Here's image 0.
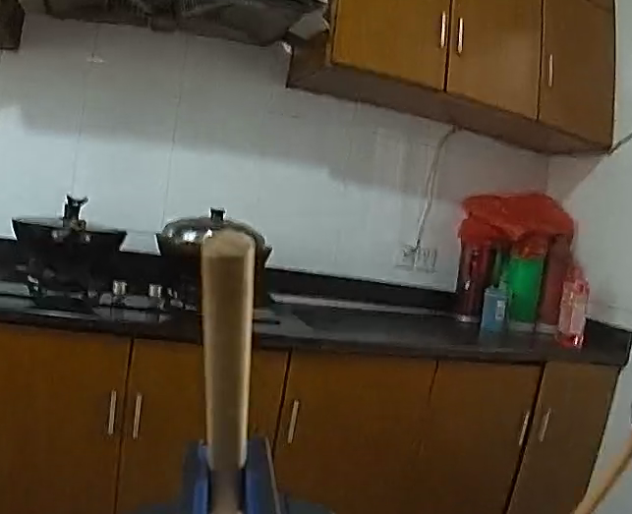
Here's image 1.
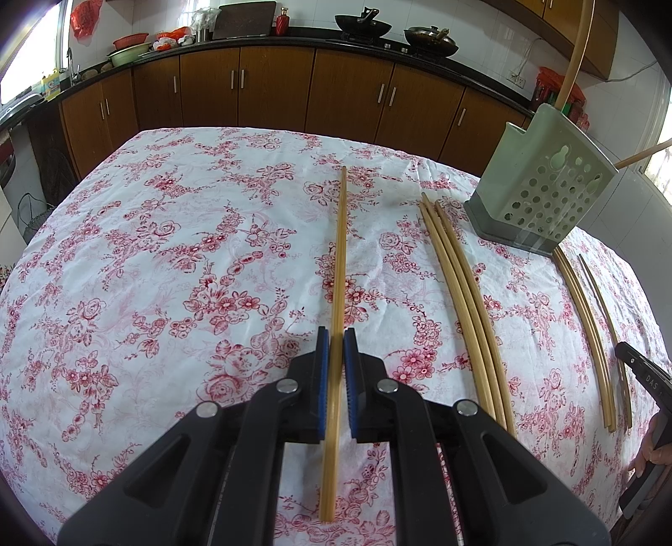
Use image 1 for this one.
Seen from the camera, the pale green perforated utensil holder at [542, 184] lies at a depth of 0.16 m.
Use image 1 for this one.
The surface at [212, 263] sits 0.15 m from the camera.
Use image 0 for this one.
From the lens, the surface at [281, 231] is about 1.99 m away.
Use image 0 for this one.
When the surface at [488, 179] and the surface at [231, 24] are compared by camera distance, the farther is the surface at [488, 179].
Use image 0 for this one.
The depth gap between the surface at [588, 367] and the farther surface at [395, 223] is 0.36 m.
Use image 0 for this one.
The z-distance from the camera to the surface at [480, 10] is 1.77 m.
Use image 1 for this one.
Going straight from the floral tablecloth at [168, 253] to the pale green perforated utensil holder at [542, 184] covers 0.30 m.
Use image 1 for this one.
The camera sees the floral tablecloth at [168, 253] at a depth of 0.15 m.
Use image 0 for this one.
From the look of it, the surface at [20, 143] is 1.70 m from the camera.
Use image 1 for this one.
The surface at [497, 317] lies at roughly 0.16 m from the camera.
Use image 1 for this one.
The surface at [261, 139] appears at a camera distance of 0.26 m.
